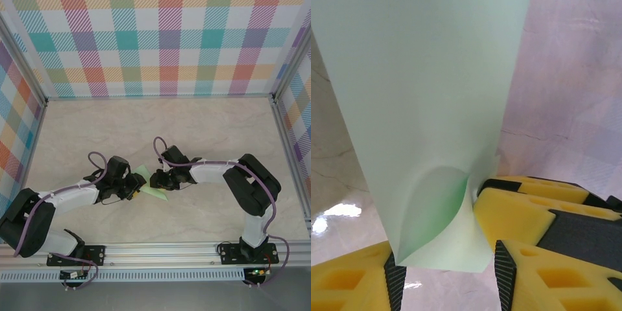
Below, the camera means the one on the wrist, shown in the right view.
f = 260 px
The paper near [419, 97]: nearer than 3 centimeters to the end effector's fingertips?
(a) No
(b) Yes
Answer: (a)
